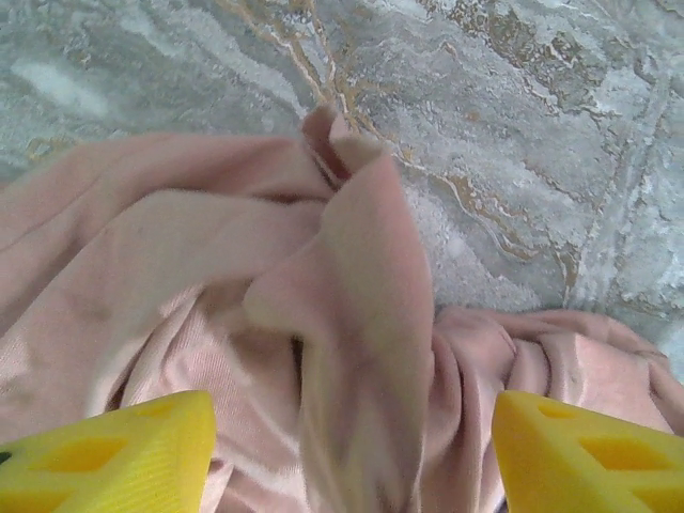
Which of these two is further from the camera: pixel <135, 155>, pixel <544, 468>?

It's pixel <135, 155>.

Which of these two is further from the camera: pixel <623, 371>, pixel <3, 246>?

It's pixel <623, 371>.

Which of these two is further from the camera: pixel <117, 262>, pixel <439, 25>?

It's pixel <439, 25>.

